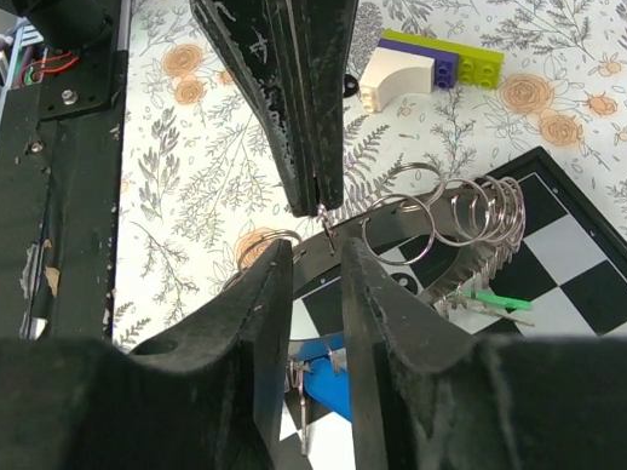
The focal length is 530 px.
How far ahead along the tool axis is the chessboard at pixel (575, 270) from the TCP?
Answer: 8.2 cm forward.
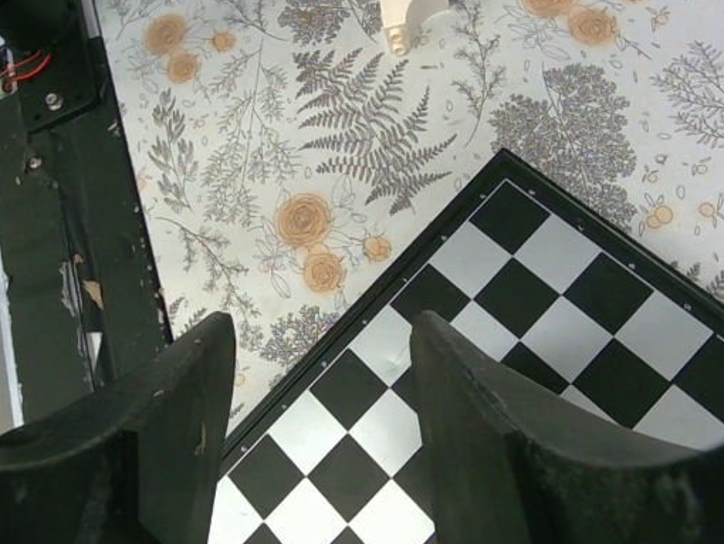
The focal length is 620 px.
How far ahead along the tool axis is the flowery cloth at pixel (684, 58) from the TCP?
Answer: 26.8 cm forward.
